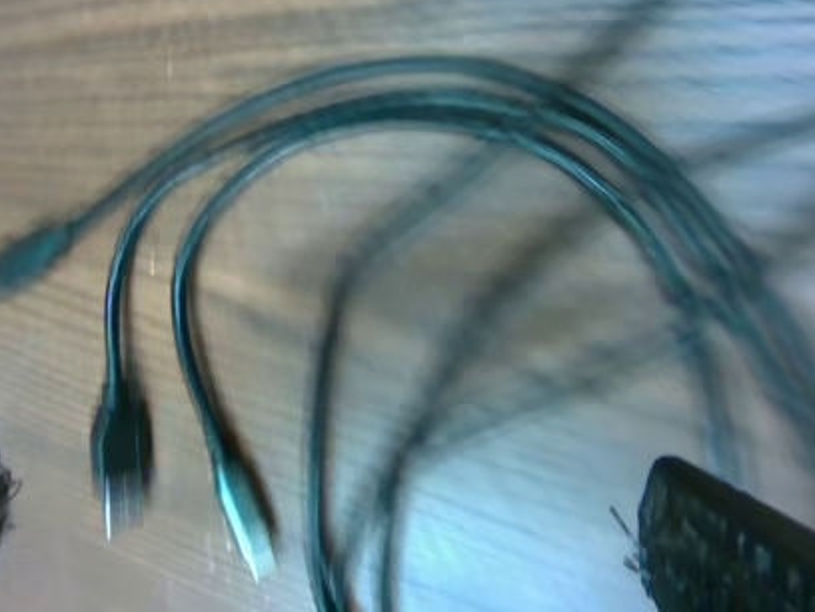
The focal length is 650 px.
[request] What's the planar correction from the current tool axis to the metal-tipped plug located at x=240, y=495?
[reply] That's 0.024 meters to the left and 0.062 meters down.
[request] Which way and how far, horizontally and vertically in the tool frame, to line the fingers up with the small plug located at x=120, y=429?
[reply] Aligning the claw with the small plug located at x=120, y=429 in the gripper's own frame takes 0.061 meters to the left and 0.054 meters down.
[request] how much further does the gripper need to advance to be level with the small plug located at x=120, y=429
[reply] About 0.077 meters.
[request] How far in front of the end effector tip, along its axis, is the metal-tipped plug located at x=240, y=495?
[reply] 0.060 meters.
